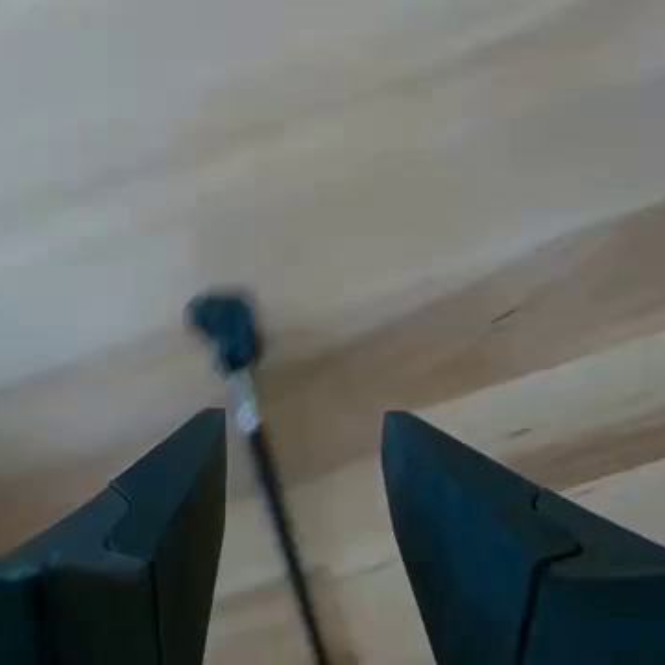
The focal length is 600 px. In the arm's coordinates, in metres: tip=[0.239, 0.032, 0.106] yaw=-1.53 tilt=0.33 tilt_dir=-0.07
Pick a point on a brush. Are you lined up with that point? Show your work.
Brush: pixel (253, 423)
Where the gripper would land: (276, 385)
Gap right in the image ≈ -0.009 m
Gap up in the image ≈ -0.015 m
Image right, in the arm's axes = (cos(yaw), sin(yaw)) = (cos(-1.53), sin(-1.53)) = (0.041, -0.999)
Image up, in the arm's axes = (-sin(yaw), cos(yaw)) = (0.999, 0.041)
Move = gap right * image right + gap up * image up = -0.009 * (0.041, -0.999) + (-0.015) * (0.999, 0.041) = (-0.015, 0.008) m
Target = tip + move = (0.239, 0.032) + (-0.015, 0.008) = (0.224, 0.040) m
Distance to move = sqrt((-0.015)^2 + 0.008^2) = 0.017 m
Lined up (within 0.02 m)? 0.017 < 0.02, so yes
